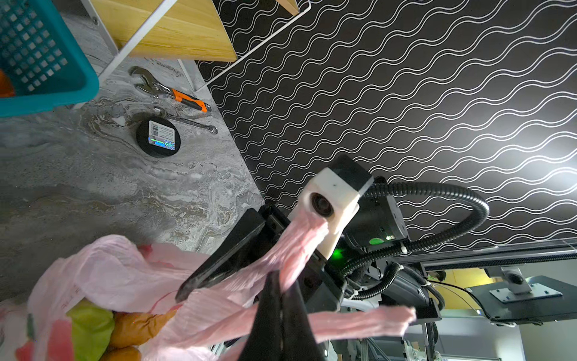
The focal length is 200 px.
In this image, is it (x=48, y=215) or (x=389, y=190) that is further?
(x=48, y=215)

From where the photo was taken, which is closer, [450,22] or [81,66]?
[81,66]

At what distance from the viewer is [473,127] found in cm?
47.9

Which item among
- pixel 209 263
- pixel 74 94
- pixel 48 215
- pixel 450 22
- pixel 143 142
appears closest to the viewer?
pixel 209 263

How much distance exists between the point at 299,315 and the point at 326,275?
0.109 m

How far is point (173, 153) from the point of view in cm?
43.0

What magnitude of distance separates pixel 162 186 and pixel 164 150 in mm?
68

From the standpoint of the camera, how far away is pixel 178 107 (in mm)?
503

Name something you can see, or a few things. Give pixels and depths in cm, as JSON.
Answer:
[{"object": "orange-handled wrench", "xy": [174, 93], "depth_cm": 48.8}, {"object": "black disc", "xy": [158, 137], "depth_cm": 41.0}]

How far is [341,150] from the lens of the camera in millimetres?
605

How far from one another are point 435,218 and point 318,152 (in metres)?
0.386

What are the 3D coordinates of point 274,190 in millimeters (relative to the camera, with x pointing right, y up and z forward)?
(-31, -75, 741)

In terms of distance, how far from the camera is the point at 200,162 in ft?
1.687

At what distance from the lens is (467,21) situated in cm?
42.0

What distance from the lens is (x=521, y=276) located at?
53.1cm

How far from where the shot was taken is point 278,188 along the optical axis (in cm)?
73.2

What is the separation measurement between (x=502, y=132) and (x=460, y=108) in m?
0.103

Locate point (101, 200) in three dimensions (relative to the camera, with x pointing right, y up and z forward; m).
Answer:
(-0.288, -0.047, 0.320)
